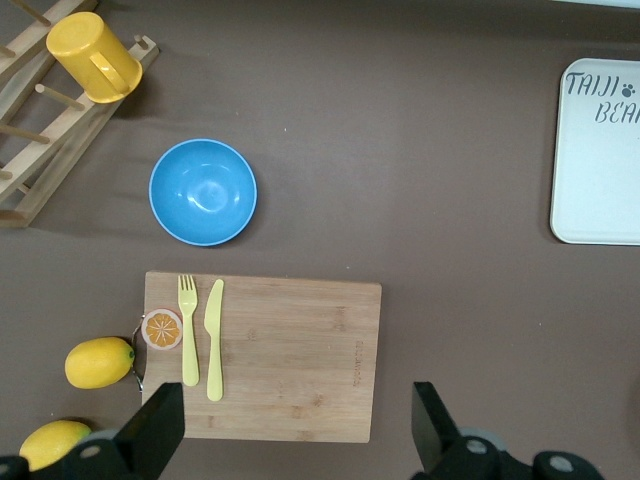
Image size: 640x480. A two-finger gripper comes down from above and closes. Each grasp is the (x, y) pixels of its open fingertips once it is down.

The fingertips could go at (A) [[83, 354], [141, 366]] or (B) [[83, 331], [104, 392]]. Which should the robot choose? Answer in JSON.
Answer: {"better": "B", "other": "finger_hits_object"}

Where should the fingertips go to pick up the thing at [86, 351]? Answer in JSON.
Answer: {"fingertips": [[101, 330], [106, 389]]}

